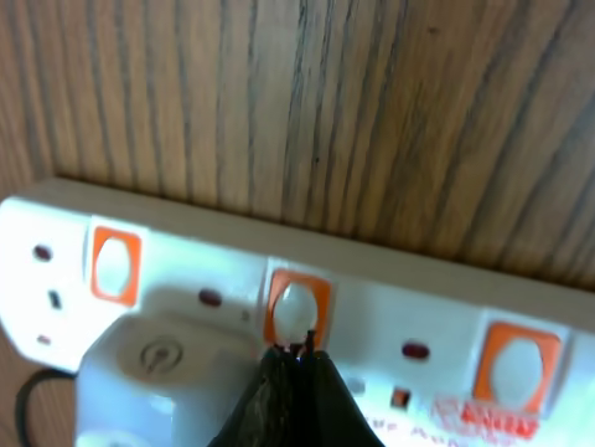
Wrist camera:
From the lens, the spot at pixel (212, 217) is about 11.7 cm away.
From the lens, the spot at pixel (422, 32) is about 8.5 cm away.
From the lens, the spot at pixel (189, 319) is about 11.2 cm away.
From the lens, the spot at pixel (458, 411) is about 10.0 cm away.
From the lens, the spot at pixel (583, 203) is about 9.2 cm away.
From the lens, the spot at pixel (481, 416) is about 9.9 cm away.
